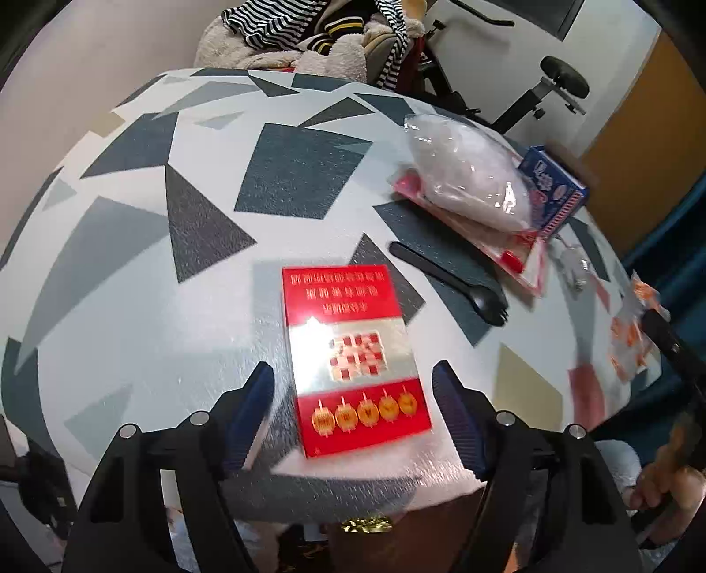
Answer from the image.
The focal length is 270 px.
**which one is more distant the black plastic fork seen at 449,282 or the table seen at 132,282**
The black plastic fork

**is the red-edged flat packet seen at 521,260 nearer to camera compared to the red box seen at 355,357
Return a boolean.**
False

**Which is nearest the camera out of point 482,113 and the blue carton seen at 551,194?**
The blue carton seen at 551,194

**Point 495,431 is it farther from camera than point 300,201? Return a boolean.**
False

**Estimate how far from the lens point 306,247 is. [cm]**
Approx. 17 cm

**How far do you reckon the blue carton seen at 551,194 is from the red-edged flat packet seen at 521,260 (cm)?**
Approx. 10 cm

